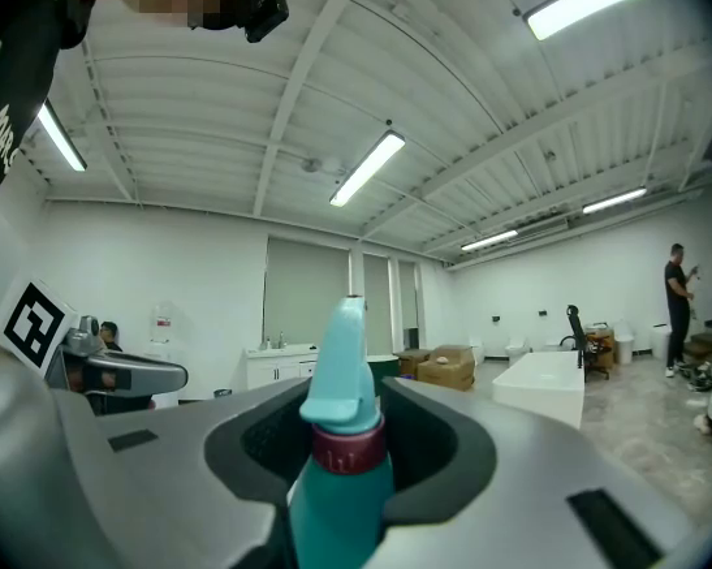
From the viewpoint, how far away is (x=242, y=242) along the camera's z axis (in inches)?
103.47

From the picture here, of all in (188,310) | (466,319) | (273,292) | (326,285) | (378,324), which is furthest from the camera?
(466,319)

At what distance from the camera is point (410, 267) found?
4558mm

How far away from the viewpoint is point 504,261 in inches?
146.77

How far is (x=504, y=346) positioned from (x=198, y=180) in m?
6.10

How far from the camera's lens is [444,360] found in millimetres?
2626

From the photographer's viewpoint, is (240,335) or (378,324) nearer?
(240,335)

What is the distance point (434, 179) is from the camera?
7.225ft

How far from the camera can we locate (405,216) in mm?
3221

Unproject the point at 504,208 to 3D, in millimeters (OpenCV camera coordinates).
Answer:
(2557, -1303, 2801)

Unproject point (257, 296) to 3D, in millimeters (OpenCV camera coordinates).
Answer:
(-1398, 166, 2606)

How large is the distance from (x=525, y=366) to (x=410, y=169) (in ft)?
8.27

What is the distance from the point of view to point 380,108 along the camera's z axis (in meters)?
1.34

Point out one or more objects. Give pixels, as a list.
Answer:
- bottle (337, 507)

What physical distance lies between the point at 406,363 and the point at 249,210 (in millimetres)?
3387

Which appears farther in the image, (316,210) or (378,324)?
(378,324)

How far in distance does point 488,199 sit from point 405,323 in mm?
2836

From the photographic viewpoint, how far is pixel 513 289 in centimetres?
353.1
